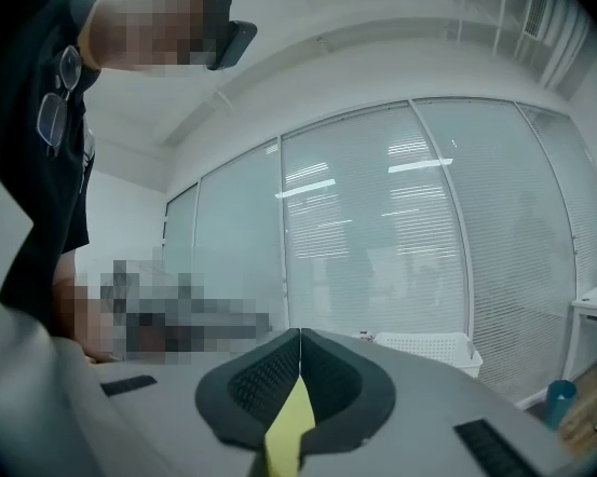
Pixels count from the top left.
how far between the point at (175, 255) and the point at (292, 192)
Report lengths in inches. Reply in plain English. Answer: The actual distance between the point at (175, 255) and the point at (292, 192) is close to 63.8 in.
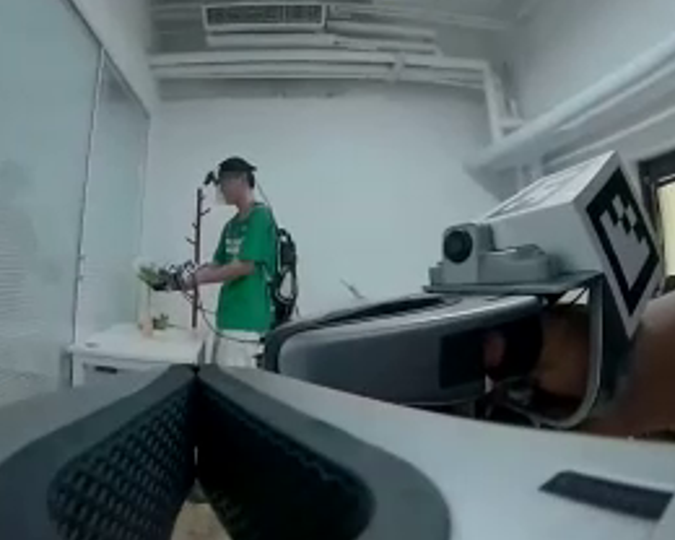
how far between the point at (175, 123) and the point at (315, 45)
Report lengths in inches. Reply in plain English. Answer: The actual distance between the point at (175, 123) and the point at (315, 45) is close to 50.1 in.
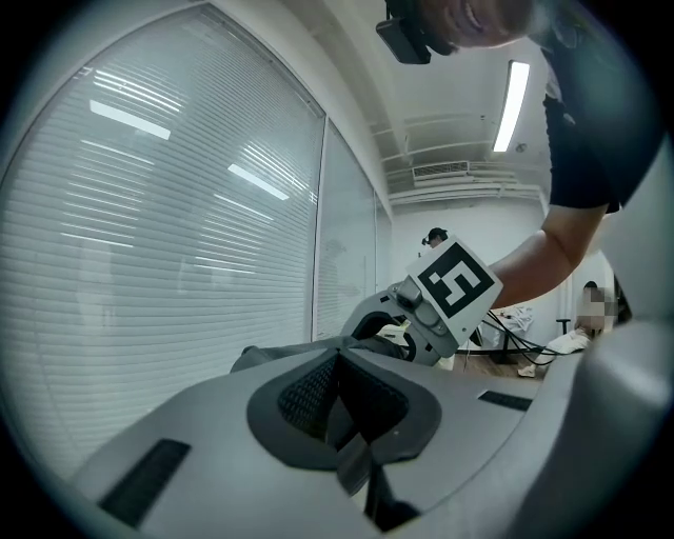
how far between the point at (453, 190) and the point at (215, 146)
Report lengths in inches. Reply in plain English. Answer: The actual distance between the point at (453, 190) and the point at (215, 146) is close to 114.2 in.
